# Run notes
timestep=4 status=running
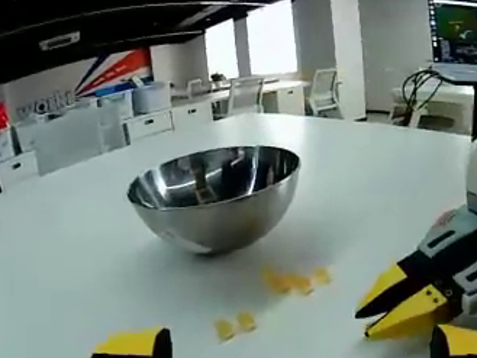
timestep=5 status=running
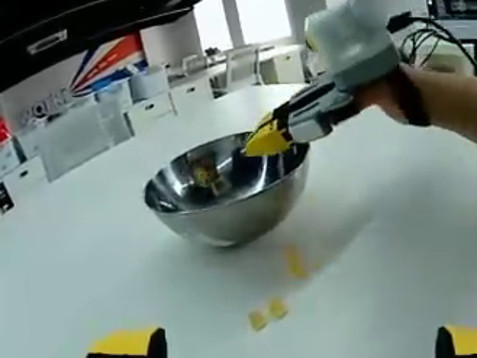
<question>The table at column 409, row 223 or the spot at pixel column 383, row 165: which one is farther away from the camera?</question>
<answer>the spot at pixel column 383, row 165</answer>
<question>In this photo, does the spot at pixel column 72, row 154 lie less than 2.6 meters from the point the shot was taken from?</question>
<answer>yep</answer>
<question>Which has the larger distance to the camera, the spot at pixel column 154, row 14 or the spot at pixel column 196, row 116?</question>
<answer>the spot at pixel column 154, row 14</answer>
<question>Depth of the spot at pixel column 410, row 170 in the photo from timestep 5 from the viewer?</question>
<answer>about 0.39 meters</answer>
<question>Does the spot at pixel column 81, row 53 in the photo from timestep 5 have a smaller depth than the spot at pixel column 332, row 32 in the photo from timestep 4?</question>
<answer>nope</answer>
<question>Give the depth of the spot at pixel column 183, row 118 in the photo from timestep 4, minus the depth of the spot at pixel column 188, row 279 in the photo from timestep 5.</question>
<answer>2.27 meters</answer>
